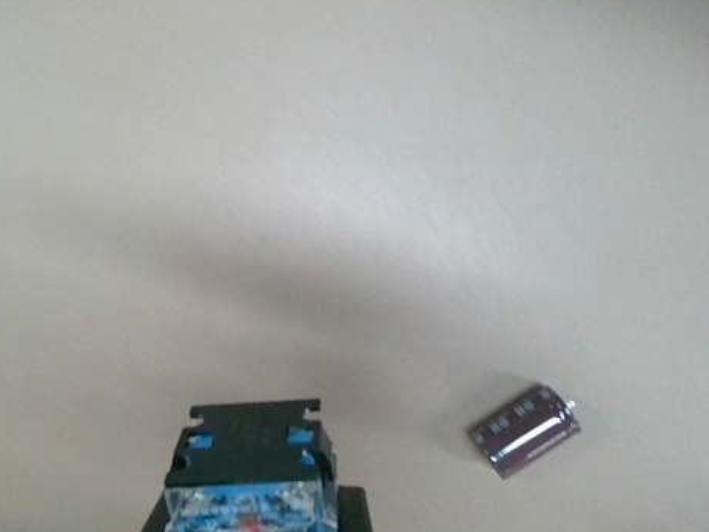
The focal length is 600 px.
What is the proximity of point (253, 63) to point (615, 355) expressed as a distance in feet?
0.842

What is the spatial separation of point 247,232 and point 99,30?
137mm

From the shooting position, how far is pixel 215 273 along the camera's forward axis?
1.099ft

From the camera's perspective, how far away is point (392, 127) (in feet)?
1.086

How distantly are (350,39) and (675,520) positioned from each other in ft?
1.077

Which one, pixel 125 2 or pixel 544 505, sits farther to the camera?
pixel 544 505

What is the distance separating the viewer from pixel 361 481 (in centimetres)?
34.5

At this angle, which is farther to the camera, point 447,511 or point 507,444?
point 447,511

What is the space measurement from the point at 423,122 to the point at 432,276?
0.275ft

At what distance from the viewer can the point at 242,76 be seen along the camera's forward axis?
12.92 inches

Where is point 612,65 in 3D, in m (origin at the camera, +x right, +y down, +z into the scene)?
(0.135, -0.105, 0.331)

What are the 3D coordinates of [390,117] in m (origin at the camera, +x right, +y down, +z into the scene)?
(0.019, -0.080, 0.331)

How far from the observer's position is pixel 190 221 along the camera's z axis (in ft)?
1.092

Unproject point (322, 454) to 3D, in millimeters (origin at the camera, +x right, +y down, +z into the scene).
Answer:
(-7, 43, 132)

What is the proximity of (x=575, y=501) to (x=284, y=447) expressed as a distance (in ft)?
0.904

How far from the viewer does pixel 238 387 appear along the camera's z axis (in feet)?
1.116

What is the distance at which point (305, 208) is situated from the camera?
0.333 metres

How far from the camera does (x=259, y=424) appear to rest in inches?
5.59

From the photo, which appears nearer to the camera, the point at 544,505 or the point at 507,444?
the point at 507,444

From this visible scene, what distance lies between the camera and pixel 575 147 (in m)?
0.333

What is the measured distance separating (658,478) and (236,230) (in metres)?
0.280
